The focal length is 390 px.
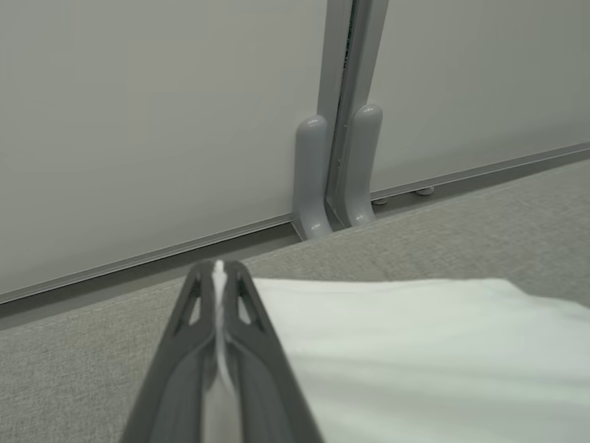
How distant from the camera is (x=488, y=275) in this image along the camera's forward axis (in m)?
0.20

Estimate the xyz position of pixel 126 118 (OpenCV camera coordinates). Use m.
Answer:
(-0.175, -0.109, 0.393)

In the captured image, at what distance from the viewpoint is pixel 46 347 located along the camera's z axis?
0.554 ft

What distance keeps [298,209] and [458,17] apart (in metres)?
0.30

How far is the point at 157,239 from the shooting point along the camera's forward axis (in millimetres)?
534

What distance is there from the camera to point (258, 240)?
1.997 ft

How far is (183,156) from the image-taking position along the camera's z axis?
46.0 cm

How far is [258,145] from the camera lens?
498 millimetres

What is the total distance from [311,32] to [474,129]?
34.1 centimetres

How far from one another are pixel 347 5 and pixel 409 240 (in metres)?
0.30

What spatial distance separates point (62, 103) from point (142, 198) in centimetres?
15.3

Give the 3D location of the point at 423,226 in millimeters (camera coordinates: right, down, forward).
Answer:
(73, 3, 240)

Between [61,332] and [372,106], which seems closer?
[61,332]

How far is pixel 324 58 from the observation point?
454mm

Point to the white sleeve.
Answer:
(438, 371)

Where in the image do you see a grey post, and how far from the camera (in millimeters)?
[355,58], 469 millimeters

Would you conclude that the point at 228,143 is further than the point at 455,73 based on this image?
No

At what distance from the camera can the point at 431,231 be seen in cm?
23.4

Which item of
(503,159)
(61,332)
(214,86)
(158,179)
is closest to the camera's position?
(61,332)
